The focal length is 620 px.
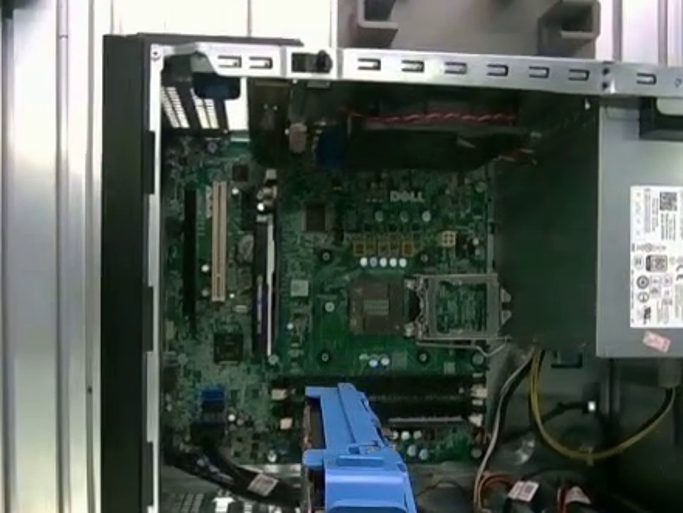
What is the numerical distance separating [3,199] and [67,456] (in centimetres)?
19.9

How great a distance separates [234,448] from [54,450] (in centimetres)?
13.8

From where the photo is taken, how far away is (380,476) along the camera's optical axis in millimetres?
132

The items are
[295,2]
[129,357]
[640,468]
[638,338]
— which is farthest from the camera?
[295,2]

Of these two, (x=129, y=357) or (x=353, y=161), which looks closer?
(x=129, y=357)

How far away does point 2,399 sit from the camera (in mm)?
440

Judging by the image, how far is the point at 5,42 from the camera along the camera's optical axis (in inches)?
18.16

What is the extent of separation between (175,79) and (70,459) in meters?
0.29

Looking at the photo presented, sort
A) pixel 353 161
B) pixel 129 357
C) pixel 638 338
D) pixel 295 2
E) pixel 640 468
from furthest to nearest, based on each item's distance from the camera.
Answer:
pixel 295 2 > pixel 640 468 > pixel 353 161 > pixel 638 338 > pixel 129 357

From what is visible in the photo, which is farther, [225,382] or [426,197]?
[426,197]

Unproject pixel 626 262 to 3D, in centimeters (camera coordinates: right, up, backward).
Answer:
(15.5, -0.4, -34.2)

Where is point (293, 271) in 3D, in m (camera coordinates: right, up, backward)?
(-0.036, -0.012, -0.457)

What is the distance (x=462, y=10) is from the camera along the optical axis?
50.1 centimetres

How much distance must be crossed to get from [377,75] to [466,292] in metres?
0.21

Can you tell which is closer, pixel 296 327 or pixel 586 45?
pixel 296 327

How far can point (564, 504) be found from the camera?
410 mm

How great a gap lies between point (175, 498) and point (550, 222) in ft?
1.04

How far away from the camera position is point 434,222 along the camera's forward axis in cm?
47.4

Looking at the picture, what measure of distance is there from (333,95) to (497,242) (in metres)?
0.20

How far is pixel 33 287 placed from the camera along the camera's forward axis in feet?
1.48

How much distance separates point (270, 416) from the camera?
1.460 feet

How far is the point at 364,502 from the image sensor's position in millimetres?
124

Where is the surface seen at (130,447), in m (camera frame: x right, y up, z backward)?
(-0.101, -0.091, -0.283)
